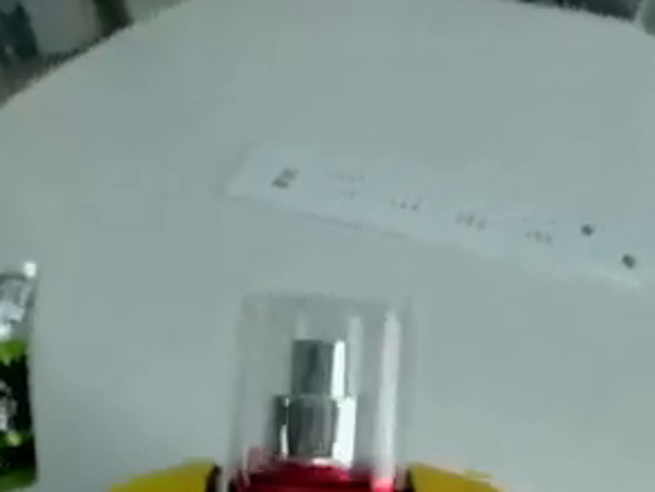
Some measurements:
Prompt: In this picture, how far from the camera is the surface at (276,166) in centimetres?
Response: 33.5 centimetres

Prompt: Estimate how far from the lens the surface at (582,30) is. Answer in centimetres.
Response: 56.5 centimetres

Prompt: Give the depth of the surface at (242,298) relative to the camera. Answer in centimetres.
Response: 24.7 centimetres

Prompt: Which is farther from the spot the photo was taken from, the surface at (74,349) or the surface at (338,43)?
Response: The surface at (338,43)

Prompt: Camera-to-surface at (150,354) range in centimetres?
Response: 22.4 centimetres

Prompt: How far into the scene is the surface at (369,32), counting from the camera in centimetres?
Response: 54.2 centimetres

